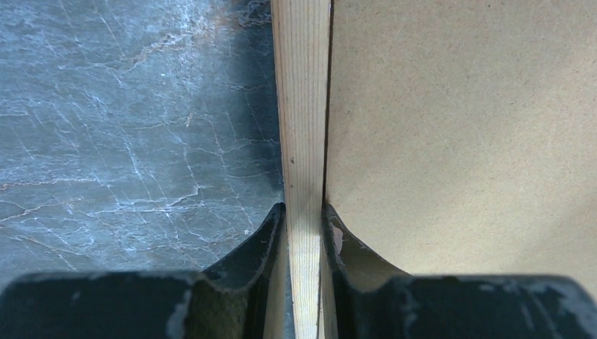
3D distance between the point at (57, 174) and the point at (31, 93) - 0.04 m
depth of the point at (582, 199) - 0.16 m
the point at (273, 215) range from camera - 0.12 m
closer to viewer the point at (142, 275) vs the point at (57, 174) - The point at (142, 275)
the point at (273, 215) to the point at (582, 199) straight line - 0.16 m
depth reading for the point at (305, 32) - 0.10 m
